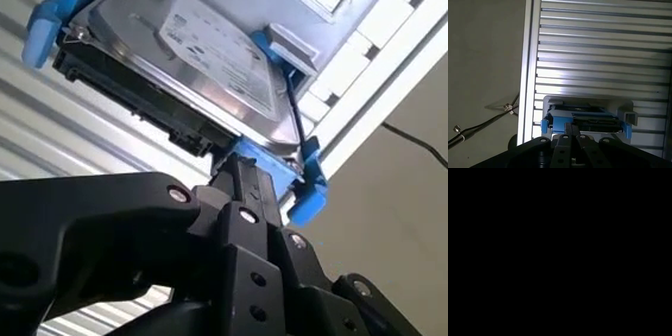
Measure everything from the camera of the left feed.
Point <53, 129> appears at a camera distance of 34.4 centimeters.
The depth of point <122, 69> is 16.1 centimeters.
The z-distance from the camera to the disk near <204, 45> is 21.2 centimeters.
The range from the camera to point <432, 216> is 134.1 centimeters.
